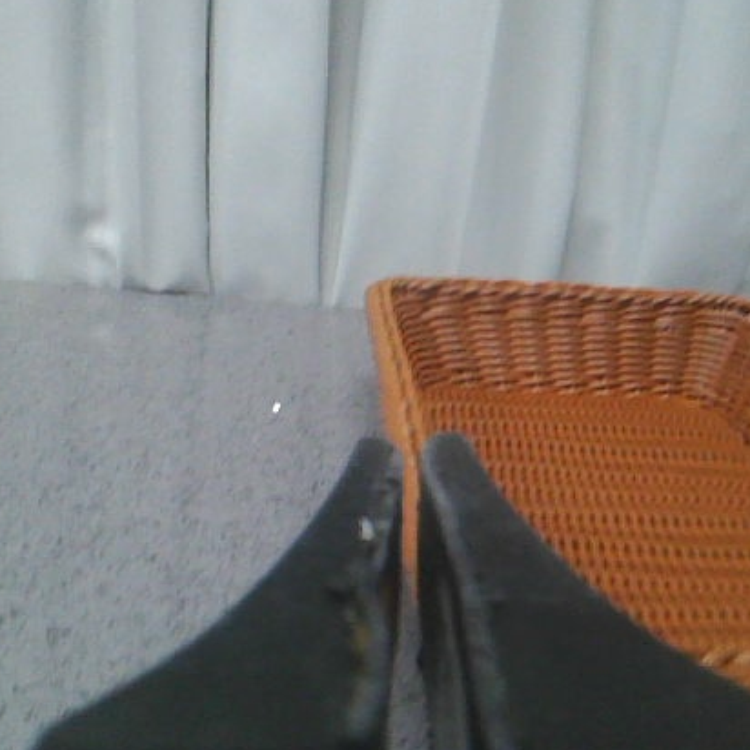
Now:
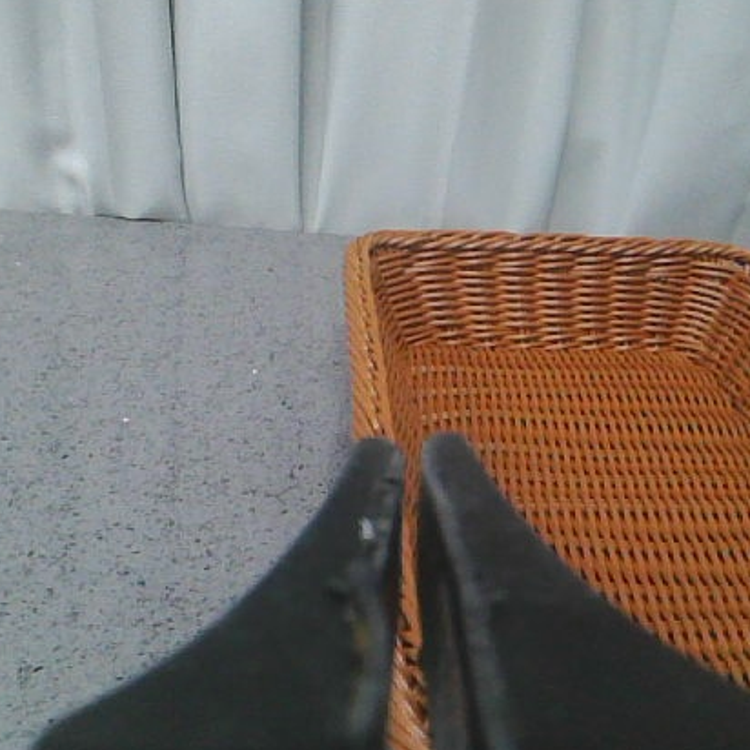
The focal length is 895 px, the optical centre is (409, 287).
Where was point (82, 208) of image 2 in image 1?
[111, 280]
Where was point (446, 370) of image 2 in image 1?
[463, 406]
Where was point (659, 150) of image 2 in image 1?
[661, 224]
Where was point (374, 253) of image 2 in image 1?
[393, 294]
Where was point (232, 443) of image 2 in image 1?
[253, 463]
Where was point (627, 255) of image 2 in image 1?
[635, 304]
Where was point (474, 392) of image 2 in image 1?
[490, 423]
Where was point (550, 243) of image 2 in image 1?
[561, 290]
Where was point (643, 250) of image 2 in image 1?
[650, 298]
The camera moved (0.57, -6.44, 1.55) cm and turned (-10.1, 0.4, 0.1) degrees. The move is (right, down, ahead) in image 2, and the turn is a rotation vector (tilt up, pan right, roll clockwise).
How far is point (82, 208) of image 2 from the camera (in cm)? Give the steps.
In image 1: (111, 280)
Lens distortion: small
With the camera's turn undone = (111, 280) rotated by (10.1, -0.4, -0.1) degrees = (99, 121)
Disparity in y = 121 − 208 = -87 px
Pixels from centre = 121 − 287 = -166 px
Depth = (focal length × move down − pixels from centre × move ahead) ÷ disparity = (895 × (-6.44) − (-166) × 1.55) ÷ (-87) = (-5763.8 − (-257.3)) ÷ (-87) = -5506.5 ÷ (-87) = 63.3 cm
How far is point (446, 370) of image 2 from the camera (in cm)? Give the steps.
In image 1: (463, 406)
Lens distortion: small
With the camera's turn undone = (463, 406) rotated by (10.1, -0.4, -0.1) degrees = (456, 247)
Disparity in y = 247 − 370 = -123 px
Pixels from centre = 247 − 287 = -40 px
Depth = (focal length × move down − pixels from centre × move ahead) ÷ disparity = (895 × (-6.44) − (-40) × 1.55) ÷ (-123) = (-5763.8 − (-62)) ÷ (-123) = -5701.8 ÷ (-123) = 46.4 cm
